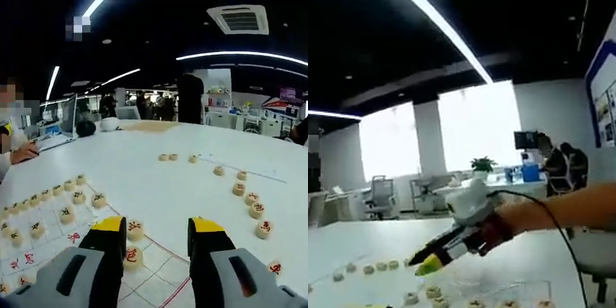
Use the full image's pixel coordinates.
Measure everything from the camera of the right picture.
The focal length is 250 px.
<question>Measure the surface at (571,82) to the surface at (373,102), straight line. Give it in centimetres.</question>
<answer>The distance is about 443.6 centimetres.</answer>
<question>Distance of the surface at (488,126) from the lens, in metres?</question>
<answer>About 4.984 metres.</answer>
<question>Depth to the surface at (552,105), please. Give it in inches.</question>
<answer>I'd say 185.3 inches.</answer>
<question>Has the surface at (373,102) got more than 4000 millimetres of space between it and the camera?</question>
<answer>yep</answer>
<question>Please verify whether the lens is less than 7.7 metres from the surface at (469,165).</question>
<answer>yep</answer>
